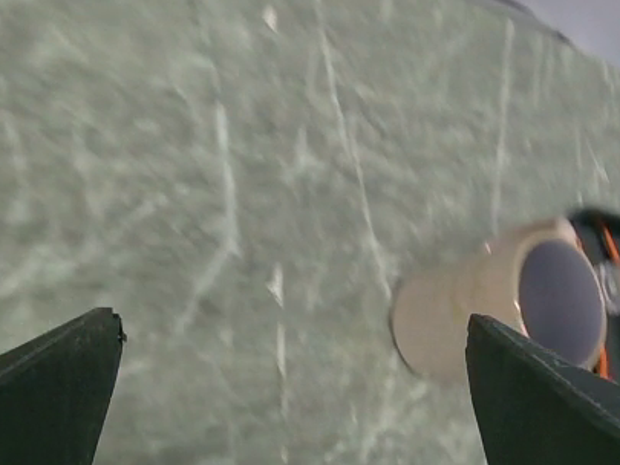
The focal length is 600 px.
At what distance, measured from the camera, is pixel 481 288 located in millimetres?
359

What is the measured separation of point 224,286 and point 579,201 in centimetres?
39.8

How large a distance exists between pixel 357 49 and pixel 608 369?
37.2 cm

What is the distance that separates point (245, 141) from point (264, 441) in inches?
7.61

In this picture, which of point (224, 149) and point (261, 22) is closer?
point (224, 149)

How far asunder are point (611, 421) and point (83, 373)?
3.92 inches

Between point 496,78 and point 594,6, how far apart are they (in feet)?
0.493

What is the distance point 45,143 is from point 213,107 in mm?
110

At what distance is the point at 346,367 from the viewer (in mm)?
402

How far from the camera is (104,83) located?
0.362m

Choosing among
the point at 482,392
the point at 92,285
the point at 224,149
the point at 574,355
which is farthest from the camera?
the point at 224,149

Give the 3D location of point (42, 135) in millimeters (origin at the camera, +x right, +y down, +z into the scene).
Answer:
(-148, -54, 334)

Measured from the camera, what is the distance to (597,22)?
0.638 meters

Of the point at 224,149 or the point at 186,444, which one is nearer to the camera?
the point at 186,444

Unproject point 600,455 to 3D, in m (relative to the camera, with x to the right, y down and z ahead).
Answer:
(0.038, 0.029, 0.077)

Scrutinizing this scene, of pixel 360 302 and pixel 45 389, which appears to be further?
pixel 360 302

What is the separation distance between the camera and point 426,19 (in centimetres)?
53.6

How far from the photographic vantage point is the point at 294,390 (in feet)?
1.236

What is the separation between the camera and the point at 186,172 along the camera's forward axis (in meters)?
0.375

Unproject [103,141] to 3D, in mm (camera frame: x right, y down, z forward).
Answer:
(-120, -53, 352)

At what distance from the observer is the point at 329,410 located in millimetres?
387

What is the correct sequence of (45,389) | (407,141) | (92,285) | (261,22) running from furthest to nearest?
(407,141)
(261,22)
(92,285)
(45,389)

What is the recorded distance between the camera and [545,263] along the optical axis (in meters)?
0.370
